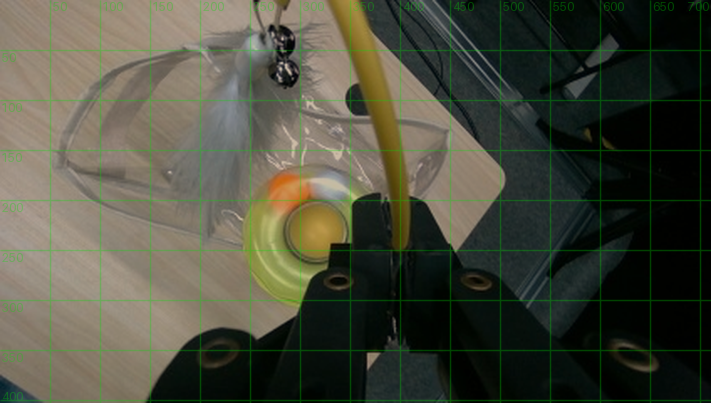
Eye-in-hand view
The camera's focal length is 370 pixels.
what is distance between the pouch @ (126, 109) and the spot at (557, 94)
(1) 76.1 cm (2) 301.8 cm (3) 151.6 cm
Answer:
(3) 151.6 cm
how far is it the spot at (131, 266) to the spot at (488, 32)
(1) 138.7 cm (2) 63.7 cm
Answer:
(1) 138.7 cm
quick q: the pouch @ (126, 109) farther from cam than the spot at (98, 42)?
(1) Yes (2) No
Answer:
(2) No
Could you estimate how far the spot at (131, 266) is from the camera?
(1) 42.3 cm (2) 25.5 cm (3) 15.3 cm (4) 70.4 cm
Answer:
(1) 42.3 cm
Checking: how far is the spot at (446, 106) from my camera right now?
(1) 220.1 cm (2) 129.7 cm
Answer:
(2) 129.7 cm
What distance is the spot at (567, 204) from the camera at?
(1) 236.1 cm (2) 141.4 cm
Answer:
(2) 141.4 cm
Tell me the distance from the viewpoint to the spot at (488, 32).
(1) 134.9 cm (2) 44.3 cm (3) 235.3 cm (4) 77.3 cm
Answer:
(1) 134.9 cm
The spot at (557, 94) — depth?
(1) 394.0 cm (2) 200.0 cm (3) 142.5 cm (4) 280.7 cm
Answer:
(3) 142.5 cm
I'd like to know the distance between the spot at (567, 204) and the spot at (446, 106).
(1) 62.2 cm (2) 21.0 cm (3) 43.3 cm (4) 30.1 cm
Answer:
(1) 62.2 cm
